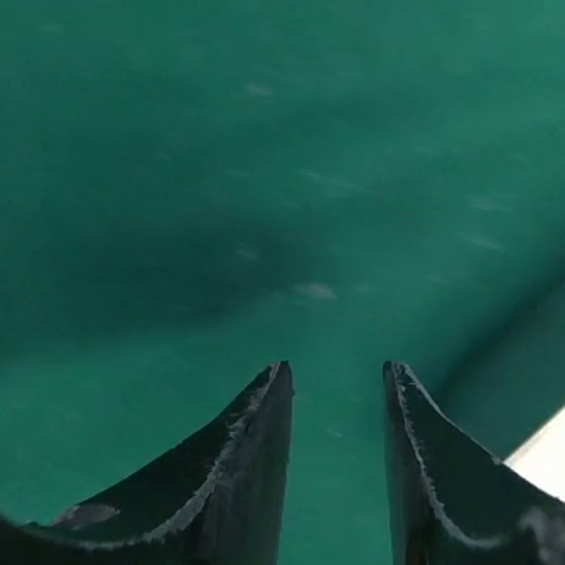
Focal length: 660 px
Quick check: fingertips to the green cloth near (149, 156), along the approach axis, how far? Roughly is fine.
3 centimeters
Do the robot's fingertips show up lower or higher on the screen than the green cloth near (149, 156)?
lower
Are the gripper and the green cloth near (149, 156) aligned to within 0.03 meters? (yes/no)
no
